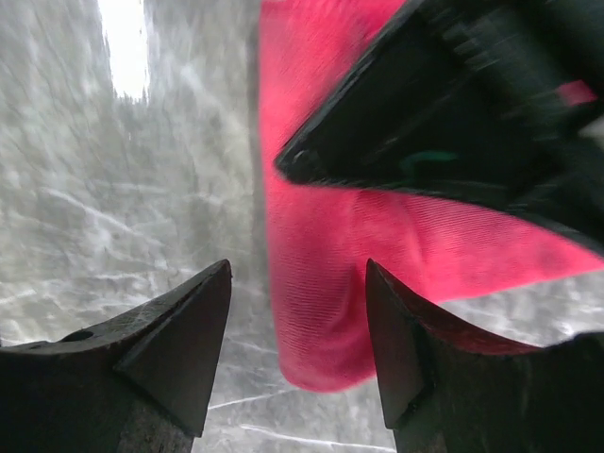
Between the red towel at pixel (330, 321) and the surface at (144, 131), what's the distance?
Roughly 0.110 meters
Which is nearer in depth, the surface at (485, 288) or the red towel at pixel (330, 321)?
The red towel at pixel (330, 321)
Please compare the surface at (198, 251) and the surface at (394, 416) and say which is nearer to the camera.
The surface at (394, 416)
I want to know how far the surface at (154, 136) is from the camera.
Roughly 0.157 meters
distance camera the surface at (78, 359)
Roughly 0.054 meters
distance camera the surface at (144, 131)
Roughly 0.155 meters
